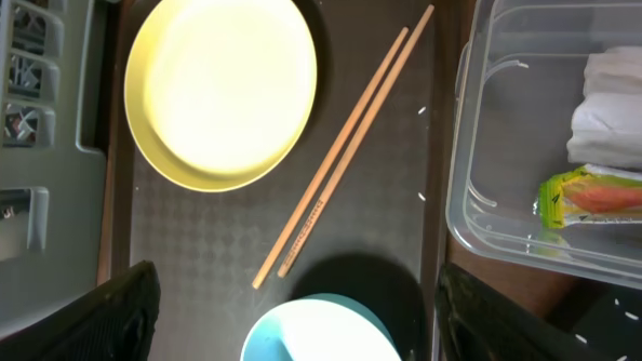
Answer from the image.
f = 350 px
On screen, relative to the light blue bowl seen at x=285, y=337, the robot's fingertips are higher.
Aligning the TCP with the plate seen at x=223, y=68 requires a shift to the left.
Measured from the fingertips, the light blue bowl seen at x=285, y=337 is 0.218 metres away.
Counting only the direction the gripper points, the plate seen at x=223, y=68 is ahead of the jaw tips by 0.249 metres.
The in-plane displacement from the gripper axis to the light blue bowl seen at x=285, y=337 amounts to 0.007 metres to the left and 0.175 metres down.
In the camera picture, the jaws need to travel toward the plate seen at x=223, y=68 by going up.
